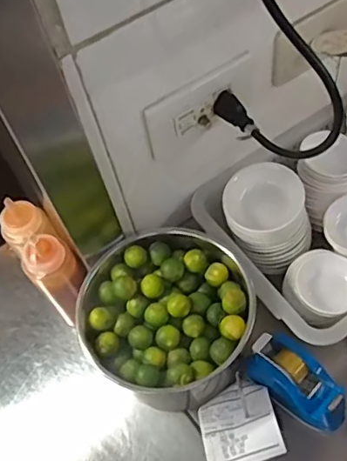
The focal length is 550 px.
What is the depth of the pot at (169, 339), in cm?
60.2
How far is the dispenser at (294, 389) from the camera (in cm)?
58.8
